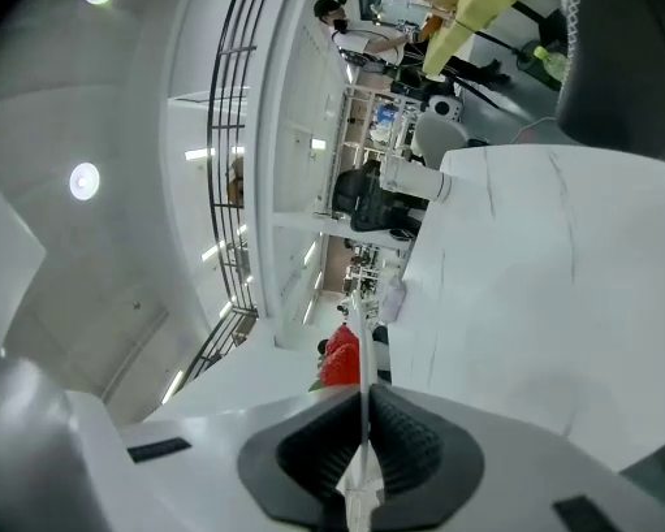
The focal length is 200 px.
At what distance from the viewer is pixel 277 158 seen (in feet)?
9.89

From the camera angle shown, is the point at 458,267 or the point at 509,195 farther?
the point at 458,267

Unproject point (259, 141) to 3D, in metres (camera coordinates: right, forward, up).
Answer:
(-1.139, 2.756, 1.890)

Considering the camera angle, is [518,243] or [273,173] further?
[273,173]

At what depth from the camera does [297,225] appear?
3.30 m

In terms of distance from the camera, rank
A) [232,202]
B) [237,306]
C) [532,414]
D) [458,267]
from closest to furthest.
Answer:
1. [532,414]
2. [458,267]
3. [232,202]
4. [237,306]

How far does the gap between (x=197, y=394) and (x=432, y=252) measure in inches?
92.27

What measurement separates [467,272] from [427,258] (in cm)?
22.3

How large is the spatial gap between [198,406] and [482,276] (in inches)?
91.94

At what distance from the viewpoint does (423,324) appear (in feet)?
1.51

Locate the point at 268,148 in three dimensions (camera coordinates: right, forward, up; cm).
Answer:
(-99.4, 279.5, 176.6)

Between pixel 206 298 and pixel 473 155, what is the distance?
7605 millimetres

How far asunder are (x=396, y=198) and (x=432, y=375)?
1152mm

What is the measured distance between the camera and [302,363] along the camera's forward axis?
209.2 cm

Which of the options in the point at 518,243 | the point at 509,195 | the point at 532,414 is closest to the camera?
the point at 532,414

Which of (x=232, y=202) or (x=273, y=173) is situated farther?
(x=232, y=202)

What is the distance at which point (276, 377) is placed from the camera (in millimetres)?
1867

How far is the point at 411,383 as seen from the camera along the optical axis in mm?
438

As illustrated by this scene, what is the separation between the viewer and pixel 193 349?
5727 mm

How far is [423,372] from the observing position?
1.282 ft

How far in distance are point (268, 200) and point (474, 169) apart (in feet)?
10.73

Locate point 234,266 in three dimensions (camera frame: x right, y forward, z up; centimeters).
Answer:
(-216.7, 426.5, 3.0)

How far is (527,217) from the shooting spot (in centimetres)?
18.2
